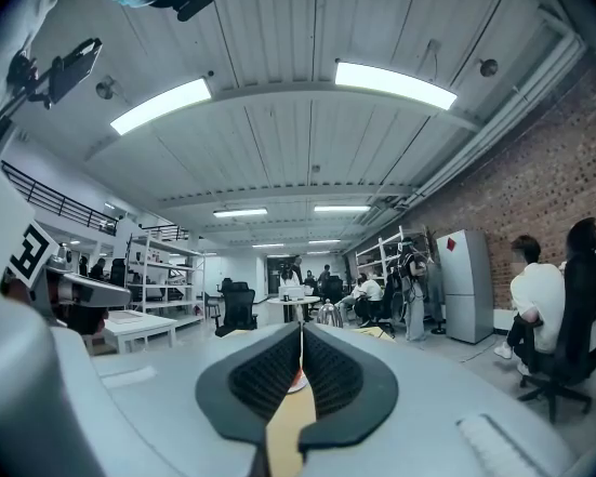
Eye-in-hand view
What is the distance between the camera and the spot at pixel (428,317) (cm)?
244.8 centimeters
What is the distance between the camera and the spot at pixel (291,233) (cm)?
488.9 centimeters
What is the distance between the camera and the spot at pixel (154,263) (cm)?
246.7 centimeters
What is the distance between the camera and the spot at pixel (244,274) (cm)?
499.2 centimeters
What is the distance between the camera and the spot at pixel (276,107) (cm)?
151.9 centimeters
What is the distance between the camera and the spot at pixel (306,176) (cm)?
277.3 centimeters
